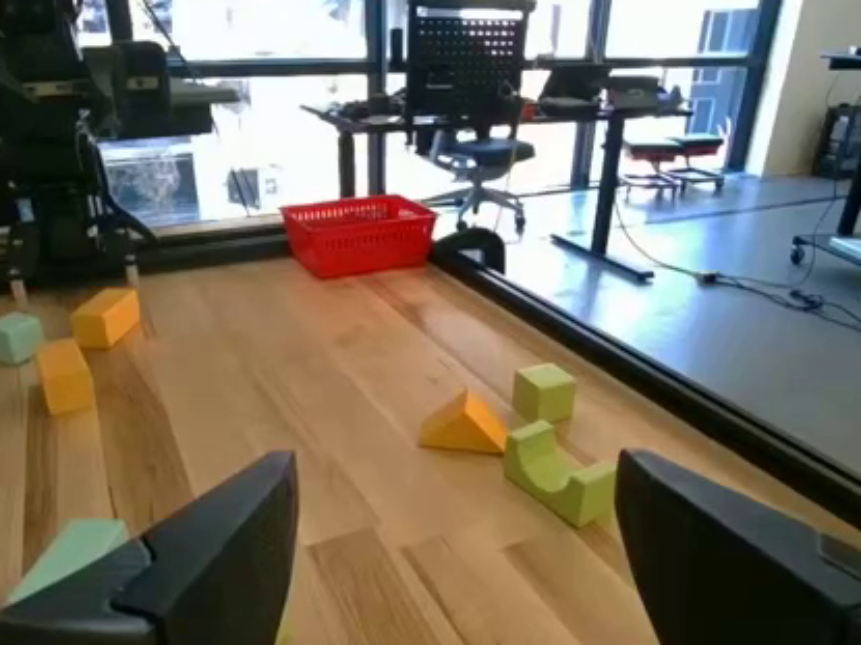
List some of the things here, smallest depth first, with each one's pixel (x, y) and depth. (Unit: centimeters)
- light green block: [534, 459]; 39.1 cm
- orange triangle block: [467, 422]; 42.1 cm
- green cube block: [542, 393]; 44.4 cm
- orange block: [65, 376]; 46.1 cm
- orange block: [106, 318]; 55.0 cm
- red plastic basket: [359, 235]; 71.2 cm
- black standing desk: [596, 247]; 358.3 cm

